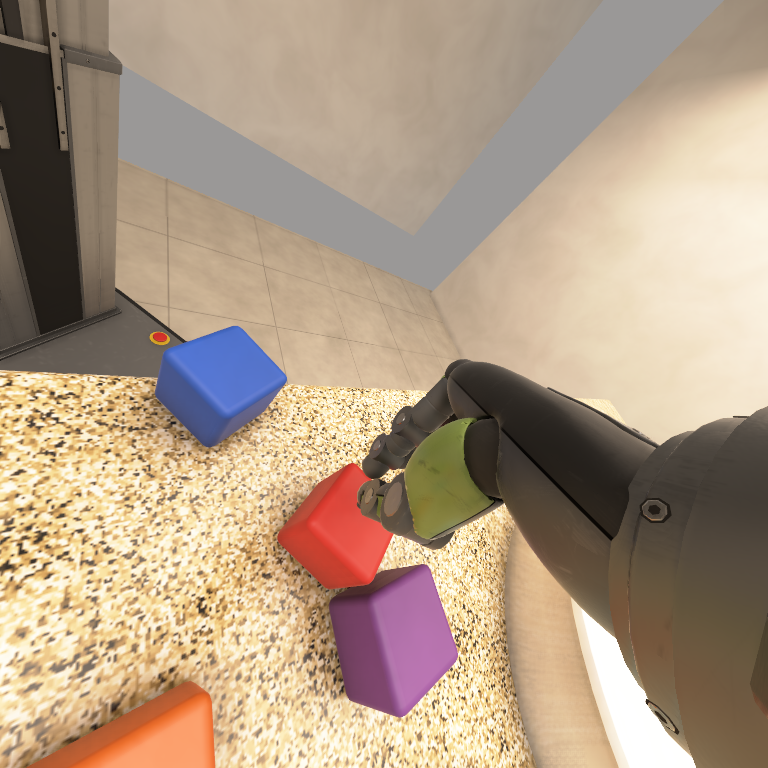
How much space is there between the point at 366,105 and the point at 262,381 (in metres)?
3.185

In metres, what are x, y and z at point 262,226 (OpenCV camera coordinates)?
(-0.786, -1.019, 1.860)

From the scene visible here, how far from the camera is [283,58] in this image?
202.3 cm

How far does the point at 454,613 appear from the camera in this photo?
10.83 inches

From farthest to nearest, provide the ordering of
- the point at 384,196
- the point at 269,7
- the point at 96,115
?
the point at 384,196 → the point at 269,7 → the point at 96,115

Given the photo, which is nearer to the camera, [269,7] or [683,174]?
[683,174]

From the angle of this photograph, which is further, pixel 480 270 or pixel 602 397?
pixel 480 270

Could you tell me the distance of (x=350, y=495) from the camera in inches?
8.04

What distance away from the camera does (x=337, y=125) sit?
245.0 cm

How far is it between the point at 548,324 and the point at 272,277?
1.934m

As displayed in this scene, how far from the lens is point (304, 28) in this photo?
1.935 metres

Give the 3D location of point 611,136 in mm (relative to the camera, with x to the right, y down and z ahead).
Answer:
(1507, -1640, 1905)

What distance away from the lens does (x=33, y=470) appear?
16.0 centimetres

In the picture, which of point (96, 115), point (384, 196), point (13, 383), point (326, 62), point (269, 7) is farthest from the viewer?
point (384, 196)

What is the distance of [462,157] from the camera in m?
3.017

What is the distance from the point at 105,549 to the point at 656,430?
7.616 ft

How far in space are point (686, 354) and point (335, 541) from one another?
2246 mm

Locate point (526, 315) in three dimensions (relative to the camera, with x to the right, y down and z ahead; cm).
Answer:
(111.8, -53.7, 225.6)

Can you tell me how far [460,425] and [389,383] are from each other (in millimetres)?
1737

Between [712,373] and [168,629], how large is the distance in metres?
2.324

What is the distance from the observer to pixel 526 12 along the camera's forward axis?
2.206 m

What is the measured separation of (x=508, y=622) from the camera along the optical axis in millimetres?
302
